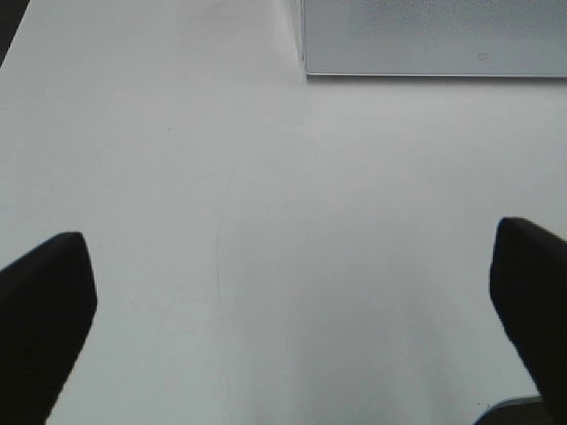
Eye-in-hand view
Q: Looking down from my wrist, is the microwave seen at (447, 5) off to my left? (Y/N)
A: N.
Q: In the direction the gripper is pointing, how far off is the microwave in cm? No need to be exact. Digits only.
A: 29
Q: Vertical offset of the microwave w.r.t. gripper axis, gripper frame. Measure in cm. No need to be exact. Digits only. Count down as positive.
A: -4
